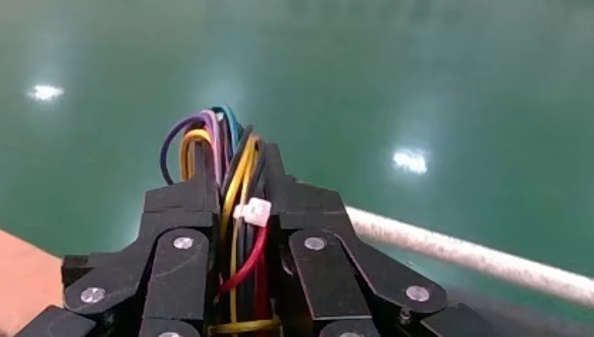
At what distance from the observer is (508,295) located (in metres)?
0.72

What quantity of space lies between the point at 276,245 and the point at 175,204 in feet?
0.08

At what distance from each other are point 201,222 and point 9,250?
555 mm

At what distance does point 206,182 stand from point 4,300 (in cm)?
46.8

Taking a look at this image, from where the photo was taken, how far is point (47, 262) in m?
0.60

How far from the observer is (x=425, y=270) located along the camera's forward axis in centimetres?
72.8

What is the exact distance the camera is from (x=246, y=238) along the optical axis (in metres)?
0.13

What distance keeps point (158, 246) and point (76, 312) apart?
0.02m

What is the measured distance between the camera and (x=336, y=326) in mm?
96

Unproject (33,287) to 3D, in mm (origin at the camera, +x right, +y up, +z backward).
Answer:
(-249, -114, -557)

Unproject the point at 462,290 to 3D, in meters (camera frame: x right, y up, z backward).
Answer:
(0.175, -0.132, -0.711)

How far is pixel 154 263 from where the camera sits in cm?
10.8

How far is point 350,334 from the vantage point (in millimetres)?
95

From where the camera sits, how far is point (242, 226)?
0.432 feet

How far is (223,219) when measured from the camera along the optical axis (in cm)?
13.4

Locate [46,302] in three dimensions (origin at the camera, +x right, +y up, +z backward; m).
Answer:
(-0.231, -0.124, -0.544)

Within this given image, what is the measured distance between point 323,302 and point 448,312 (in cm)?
1.9
